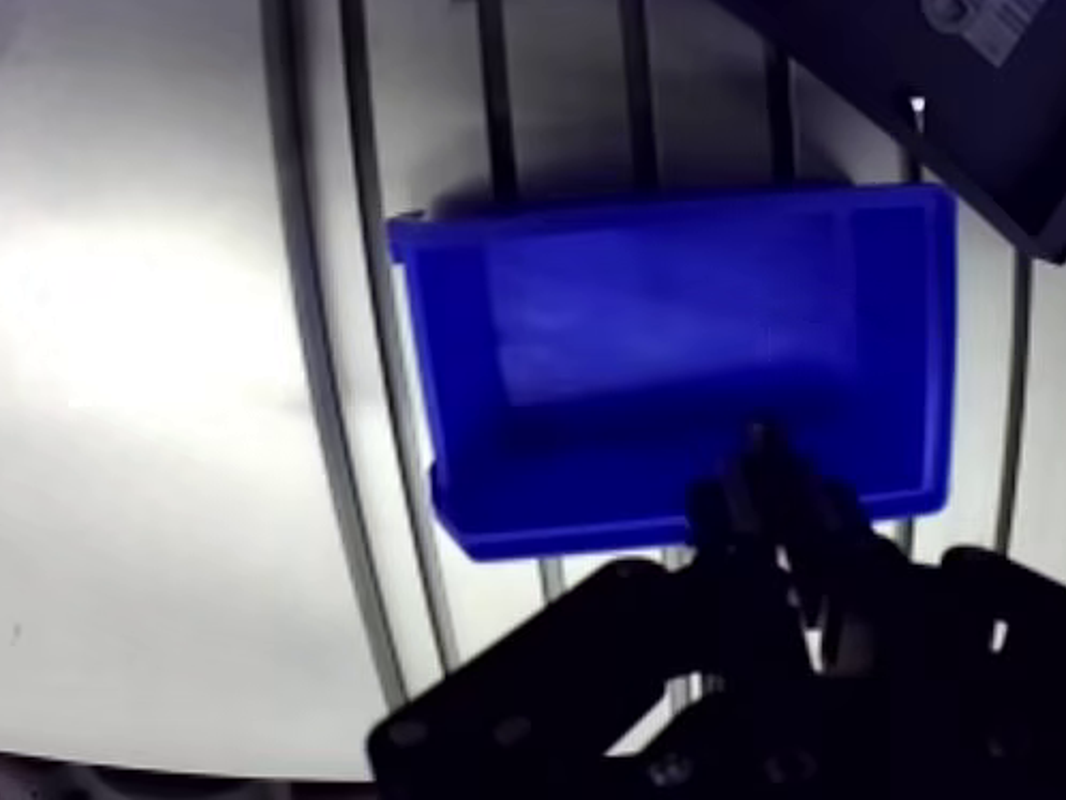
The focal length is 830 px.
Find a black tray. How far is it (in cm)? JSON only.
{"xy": [1000, 105], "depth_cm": 27.2}
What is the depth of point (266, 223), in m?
0.269
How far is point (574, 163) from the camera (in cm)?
28.1
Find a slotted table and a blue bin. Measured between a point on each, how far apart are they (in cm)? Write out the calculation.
Slotted table: at (123, 317), depth ≈ 27.6 cm
Blue bin: at (660, 339), depth ≈ 30.1 cm
Difference across the image ≈ 20.8 cm
Depth difference = 30.1 − 27.6 = 2.5 cm
Distance = √(difference across the image² + depth difference²) = √(20.8² + 2.5²) = 20.9 cm
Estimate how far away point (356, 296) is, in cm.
29.3
